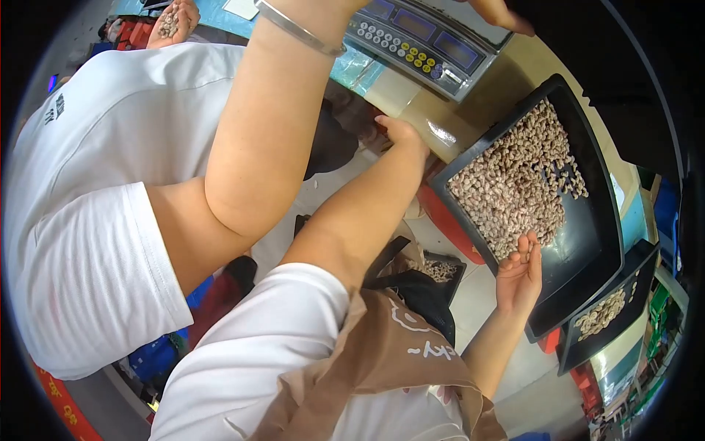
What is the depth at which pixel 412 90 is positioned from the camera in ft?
1.08

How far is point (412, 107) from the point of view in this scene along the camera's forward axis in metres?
0.34

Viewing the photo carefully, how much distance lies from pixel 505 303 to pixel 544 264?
0.717ft

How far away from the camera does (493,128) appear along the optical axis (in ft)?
0.82

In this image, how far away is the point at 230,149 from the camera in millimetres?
115

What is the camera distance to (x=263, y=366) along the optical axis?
11.4 centimetres

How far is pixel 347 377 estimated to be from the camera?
5.81 inches

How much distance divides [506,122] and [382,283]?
327mm

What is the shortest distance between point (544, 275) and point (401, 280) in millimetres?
346

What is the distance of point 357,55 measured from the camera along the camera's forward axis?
32.6 centimetres

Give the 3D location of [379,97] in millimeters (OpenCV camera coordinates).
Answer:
(50, -233, 351)

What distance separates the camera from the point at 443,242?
43.96 inches

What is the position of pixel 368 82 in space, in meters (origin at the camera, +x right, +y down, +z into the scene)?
(0.031, -0.264, 0.346)

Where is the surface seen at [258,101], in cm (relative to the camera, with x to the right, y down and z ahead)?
(-4.6, -6.3, 9.3)

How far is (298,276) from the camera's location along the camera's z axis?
0.587ft

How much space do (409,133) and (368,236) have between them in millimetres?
194

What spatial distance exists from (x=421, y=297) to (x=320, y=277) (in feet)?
0.81
